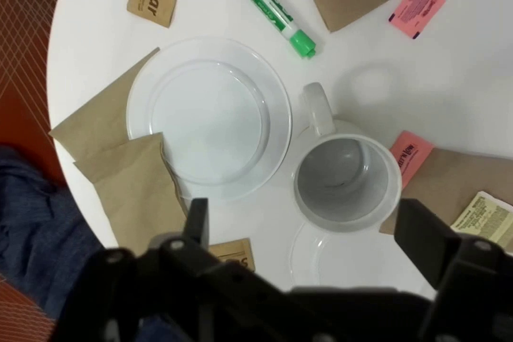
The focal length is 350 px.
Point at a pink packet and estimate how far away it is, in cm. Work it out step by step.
Location: (411, 148)
Opposite edges: (391, 148), (419, 167)
Apparent size = √((419 - 391)² + (167 - 148)²) = 34 px
Physical size ≈ 3.7 cm
Depth = focal length × physical size / apparent size = 350 × 3.7 / 34 = 38.1 cm
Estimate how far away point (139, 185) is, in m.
0.41
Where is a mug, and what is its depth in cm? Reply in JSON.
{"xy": [346, 176], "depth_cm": 38.2}
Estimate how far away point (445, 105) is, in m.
0.36
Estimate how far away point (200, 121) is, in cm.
38.6
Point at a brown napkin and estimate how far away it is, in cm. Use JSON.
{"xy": [455, 174], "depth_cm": 37.8}
